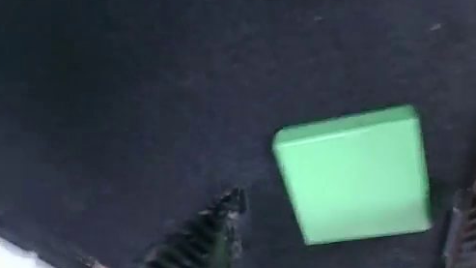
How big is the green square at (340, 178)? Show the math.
Physical size ≈ 3.8 cm
Edges: (285, 186), (426, 166)
Size in pixels = √((426 − 285)² + (186 − 166)²) = 142 px
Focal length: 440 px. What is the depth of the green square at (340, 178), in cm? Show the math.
Depth = focal length × physical size / size in pixels = 440 × 3.8 / 142 = 11.8 cm
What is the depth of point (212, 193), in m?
0.138
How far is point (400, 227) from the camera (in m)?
0.124
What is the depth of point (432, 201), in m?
0.131
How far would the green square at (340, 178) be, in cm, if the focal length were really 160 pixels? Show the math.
Depth = focal length × physical size / size in pixels = 160 × 3.8 / 142 = 4.3 cm
